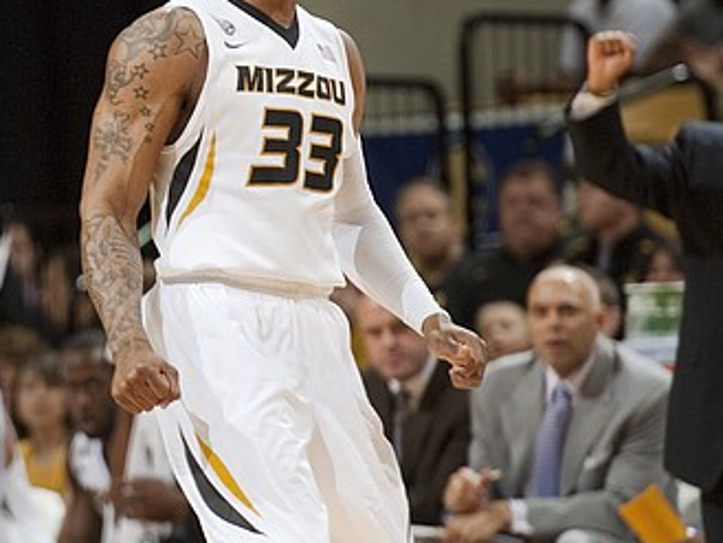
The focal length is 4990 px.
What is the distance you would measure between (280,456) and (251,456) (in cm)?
5

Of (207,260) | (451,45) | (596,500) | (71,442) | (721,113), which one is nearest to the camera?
(207,260)

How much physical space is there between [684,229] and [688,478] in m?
0.75

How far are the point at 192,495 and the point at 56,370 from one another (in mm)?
9921

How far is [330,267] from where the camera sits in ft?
32.2

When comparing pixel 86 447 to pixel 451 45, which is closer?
pixel 86 447

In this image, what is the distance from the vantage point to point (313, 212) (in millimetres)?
9813

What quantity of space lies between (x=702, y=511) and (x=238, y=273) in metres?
4.93

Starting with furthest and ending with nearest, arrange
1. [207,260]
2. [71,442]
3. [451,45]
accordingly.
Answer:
[451,45] > [71,442] > [207,260]

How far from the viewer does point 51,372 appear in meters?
19.2

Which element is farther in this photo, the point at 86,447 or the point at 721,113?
the point at 721,113

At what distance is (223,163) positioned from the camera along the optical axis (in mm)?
9691

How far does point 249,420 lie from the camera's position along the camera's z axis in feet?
30.0

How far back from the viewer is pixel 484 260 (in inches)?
754

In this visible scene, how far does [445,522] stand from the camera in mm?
16118

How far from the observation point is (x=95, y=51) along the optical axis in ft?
101

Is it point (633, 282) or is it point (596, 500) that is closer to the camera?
point (596, 500)

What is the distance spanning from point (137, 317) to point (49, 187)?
21.7m

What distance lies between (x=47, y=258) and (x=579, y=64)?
158 inches

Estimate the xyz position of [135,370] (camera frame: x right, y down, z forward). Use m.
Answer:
(-0.39, 0.17, 8.68)

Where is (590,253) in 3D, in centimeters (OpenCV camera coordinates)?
(92, -7, 2020)

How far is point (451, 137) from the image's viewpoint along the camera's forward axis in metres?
25.2

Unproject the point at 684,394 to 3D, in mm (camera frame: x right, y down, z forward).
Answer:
(916, 349, 14204)
